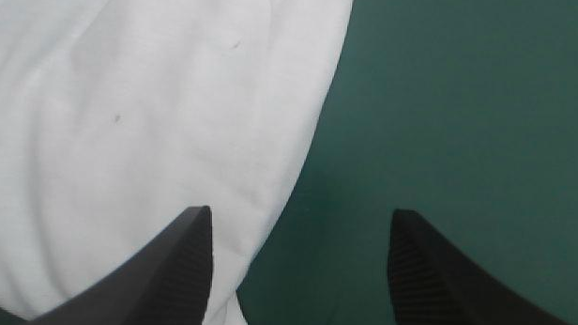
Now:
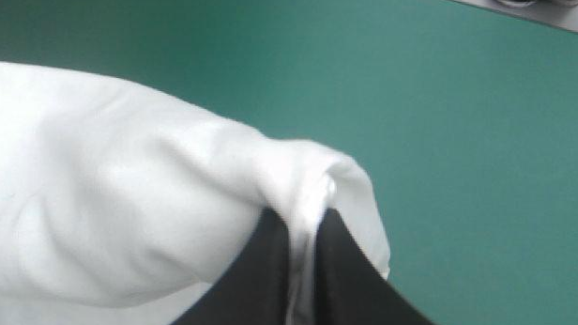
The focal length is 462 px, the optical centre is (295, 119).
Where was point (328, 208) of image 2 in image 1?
moved
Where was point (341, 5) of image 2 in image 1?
out of view
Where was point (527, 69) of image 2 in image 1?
out of view
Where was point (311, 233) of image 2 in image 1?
moved
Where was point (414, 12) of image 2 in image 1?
out of view
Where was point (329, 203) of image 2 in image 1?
moved
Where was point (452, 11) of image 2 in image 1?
out of view
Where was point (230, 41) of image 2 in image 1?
out of view
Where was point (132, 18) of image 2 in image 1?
out of view
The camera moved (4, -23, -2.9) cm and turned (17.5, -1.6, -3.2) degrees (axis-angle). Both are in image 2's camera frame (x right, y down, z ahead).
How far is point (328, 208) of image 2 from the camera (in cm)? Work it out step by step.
Same point in image 1: it moved, so can't triangulate
Depth by eye ≈ 11.7 cm
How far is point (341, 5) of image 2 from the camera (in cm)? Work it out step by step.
Same point in image 1: out of view, so can't triangulate
Depth by eye ≈ 46.1 cm
